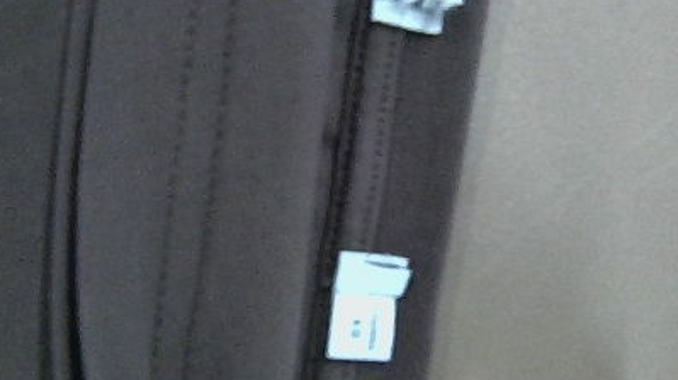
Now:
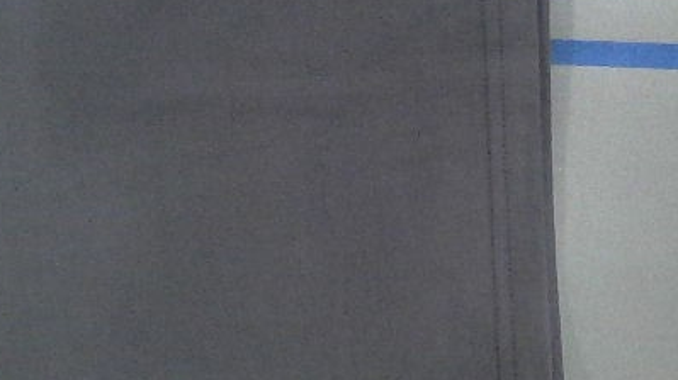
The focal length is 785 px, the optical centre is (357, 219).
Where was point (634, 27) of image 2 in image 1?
out of view
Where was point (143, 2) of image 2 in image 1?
out of view
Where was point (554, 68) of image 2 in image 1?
out of view
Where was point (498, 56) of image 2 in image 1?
out of view
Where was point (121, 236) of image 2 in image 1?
out of view
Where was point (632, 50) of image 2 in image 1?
out of view
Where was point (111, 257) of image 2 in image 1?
out of view
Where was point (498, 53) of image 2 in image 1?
out of view
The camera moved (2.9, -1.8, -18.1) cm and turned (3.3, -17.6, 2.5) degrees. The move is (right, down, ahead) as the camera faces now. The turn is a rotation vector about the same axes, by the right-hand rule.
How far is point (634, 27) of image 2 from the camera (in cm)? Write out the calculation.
Same point in image 1: out of view, so can't triangulate
Depth by eye ≈ 30.3 cm
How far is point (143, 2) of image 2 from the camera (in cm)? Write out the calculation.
Same point in image 1: out of view, so can't triangulate
Depth by eye ≈ 32.0 cm
